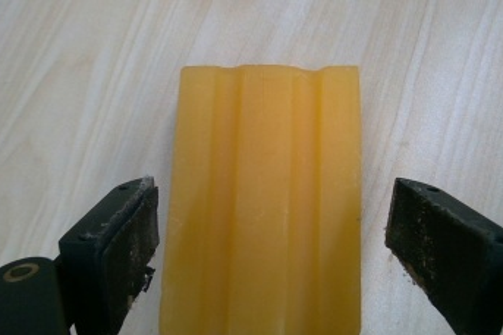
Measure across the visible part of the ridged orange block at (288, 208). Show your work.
Real span ≈ 6.9 cm
Endpoints: (169, 208), (360, 208)
Apparent span = 360 − 169 = 191 px
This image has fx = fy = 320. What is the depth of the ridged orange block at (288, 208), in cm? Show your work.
Depth = focal length × real span ÷ apparent span = 320 × 6.9 ÷ 191 = 11.6 cm
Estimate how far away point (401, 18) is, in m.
0.154
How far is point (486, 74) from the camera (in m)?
0.146
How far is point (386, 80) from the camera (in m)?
0.150
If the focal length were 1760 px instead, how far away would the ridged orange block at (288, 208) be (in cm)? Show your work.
Depth = focal length × real span ÷ apparent span = 1760 × 6.9 ÷ 191 = 63.6 cm
